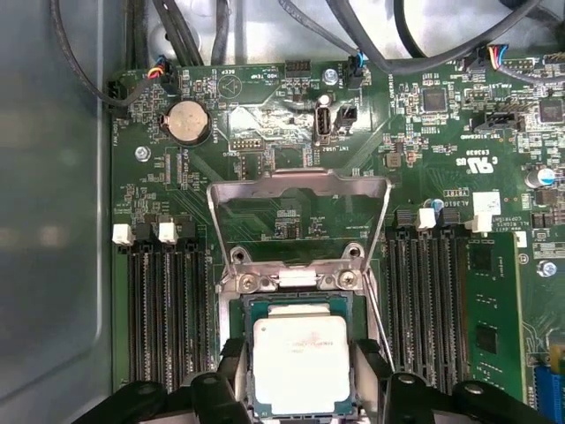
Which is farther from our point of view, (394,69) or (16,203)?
(394,69)

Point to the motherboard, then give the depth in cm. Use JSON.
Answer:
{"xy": [282, 124], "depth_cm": 17.4}

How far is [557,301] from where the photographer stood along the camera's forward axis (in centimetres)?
16.7

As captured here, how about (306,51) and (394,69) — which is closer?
(394,69)

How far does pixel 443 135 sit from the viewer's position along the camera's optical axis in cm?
17.3

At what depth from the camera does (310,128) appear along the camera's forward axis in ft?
0.570

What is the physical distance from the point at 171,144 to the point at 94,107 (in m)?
0.039

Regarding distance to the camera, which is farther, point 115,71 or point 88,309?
point 115,71

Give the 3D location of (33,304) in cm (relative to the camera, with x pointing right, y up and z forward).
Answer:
(-8.6, -3.1, 12.1)

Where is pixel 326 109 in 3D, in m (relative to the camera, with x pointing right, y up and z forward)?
(0.021, 0.049, 0.161)

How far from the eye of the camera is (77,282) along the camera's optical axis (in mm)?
147

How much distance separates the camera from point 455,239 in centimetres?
16.3

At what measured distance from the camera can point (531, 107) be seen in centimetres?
17.4

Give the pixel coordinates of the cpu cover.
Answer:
(300, 183)

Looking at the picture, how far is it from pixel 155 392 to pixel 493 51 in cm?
19.1

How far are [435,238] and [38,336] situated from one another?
16.7 cm

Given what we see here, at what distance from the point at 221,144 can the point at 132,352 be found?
0.109 metres

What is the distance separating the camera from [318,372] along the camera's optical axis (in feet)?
0.507

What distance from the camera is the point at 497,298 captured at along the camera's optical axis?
0.143 metres
